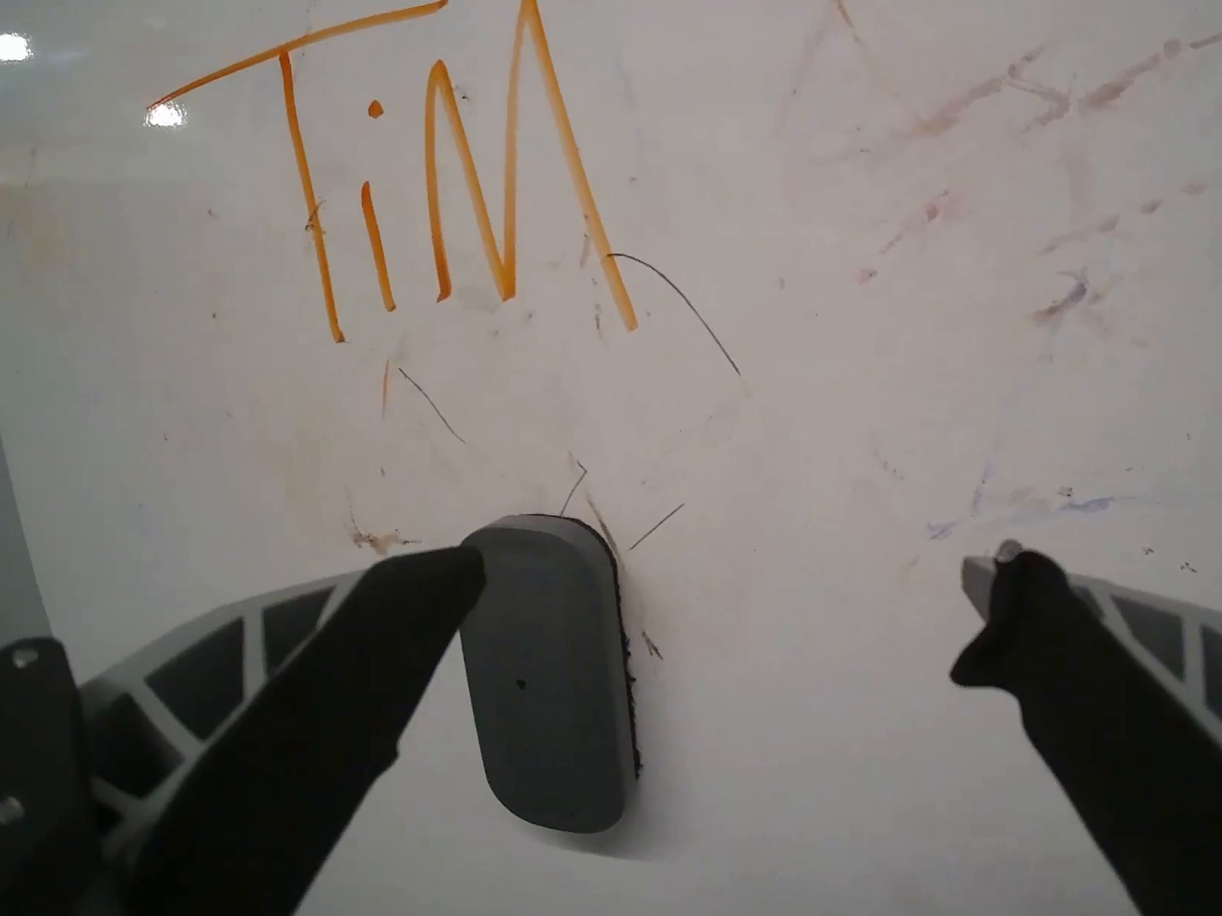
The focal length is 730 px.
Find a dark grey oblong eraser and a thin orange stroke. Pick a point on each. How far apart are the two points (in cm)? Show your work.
Dark grey oblong eraser: pixel (539, 637), depth ≈ 25.0 cm
Thin orange stroke: pixel (279, 52), depth ≈ 26.4 cm
Gap across the image ≈ 24.2 cm
Depth gap = 26.4 - 25.0 = 1.4 cm
Total distance = sqrt(gap across the image^2 + depth gap^2) = sqrt(24.2^2 + 1.4^2) = 24.2 cm
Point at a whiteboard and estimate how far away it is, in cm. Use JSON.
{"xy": [1120, 82], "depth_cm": 19.9}
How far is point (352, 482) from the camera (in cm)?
28.8
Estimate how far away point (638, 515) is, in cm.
26.0
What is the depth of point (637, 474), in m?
0.257
